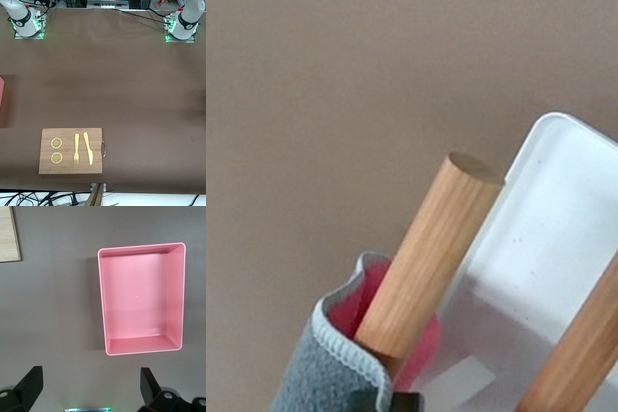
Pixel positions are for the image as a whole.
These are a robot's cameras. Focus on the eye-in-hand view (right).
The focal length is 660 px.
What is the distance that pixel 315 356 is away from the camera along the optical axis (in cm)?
17.3

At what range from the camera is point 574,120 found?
0.868 ft

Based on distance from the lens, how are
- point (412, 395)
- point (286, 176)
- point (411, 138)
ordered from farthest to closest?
point (286, 176)
point (411, 138)
point (412, 395)

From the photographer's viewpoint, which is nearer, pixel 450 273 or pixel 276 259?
pixel 450 273

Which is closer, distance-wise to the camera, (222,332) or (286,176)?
(286,176)

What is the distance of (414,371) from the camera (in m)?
0.265

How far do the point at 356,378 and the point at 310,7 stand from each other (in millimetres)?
230

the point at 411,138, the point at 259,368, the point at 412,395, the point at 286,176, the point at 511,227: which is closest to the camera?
the point at 412,395

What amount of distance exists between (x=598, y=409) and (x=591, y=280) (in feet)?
0.177

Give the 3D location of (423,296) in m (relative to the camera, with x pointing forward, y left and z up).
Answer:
(0.162, -0.003, -0.022)

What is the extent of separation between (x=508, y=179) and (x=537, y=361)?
0.263 feet

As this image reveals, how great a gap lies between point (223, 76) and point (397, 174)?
131 millimetres

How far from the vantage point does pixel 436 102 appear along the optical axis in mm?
304

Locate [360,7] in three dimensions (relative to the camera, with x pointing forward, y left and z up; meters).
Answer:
(0.322, 0.026, 0.098)

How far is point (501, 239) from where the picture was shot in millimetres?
291

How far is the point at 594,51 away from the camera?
26.2cm

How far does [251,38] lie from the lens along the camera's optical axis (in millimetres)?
364

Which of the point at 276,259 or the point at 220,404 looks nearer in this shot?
the point at 276,259

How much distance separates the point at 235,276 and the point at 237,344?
41 mm

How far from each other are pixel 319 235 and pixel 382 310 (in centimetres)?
19.0

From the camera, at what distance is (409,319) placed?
0.164 metres

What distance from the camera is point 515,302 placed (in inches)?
11.48

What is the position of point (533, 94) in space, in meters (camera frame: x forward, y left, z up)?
(0.278, -0.052, 0.047)
